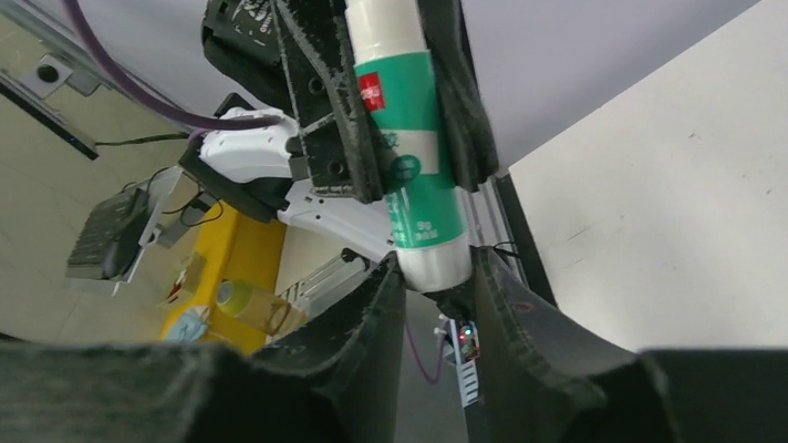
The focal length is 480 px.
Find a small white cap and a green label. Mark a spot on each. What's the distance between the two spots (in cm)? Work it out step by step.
Small white cap: at (384, 22), depth ≈ 11.6 cm
Green label: at (397, 78), depth ≈ 11.7 cm
Offset in the image plane ≈ 1.4 cm
Depth offset = 11.7 - 11.6 = 0.1 cm
Distance = sqrt(offset in the image plane^2 + depth offset^2) = sqrt(1.4^2 + 0.1^2) = 1.4 cm
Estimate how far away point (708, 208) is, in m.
0.559
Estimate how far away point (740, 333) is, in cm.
46.3
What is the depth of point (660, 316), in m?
0.523
